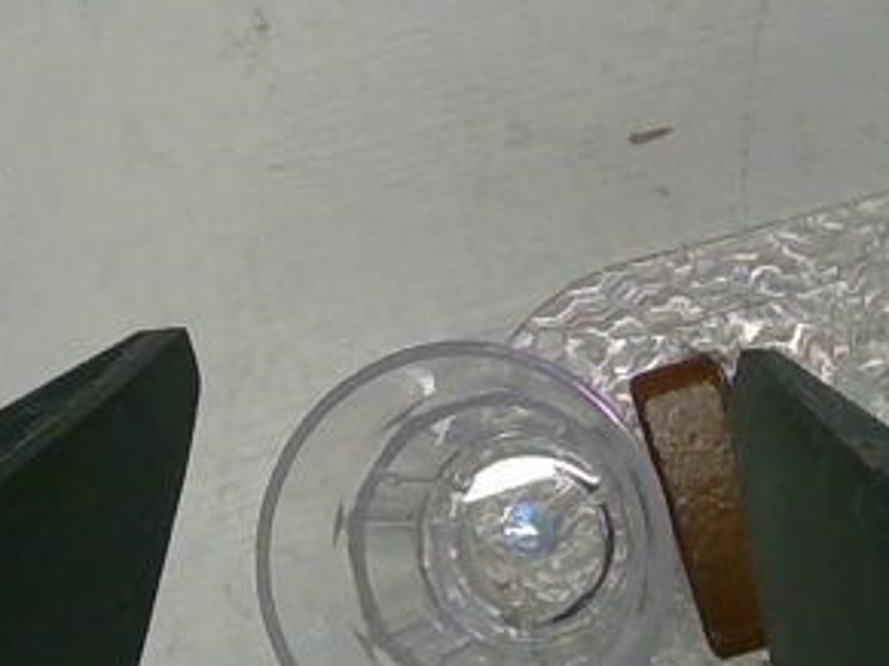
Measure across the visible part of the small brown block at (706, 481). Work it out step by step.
True size ~ 5.7 cm
Edge pixels: (674, 366), (754, 648)
Apparent size = sqrt((754 - 674)**2 + (648 - 366)**2) = 293 px
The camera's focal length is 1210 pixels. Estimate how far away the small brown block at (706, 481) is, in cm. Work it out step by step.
Distance = focal length * true size / apparent size = 1210 * 5.7 / 293 = 23.5 cm
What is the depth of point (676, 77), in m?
0.35
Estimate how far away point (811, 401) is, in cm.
11.9
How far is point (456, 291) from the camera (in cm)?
34.2
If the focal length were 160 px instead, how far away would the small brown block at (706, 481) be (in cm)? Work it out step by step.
Distance = focal length * true size / apparent size = 160 * 5.7 / 293 = 3.1 cm
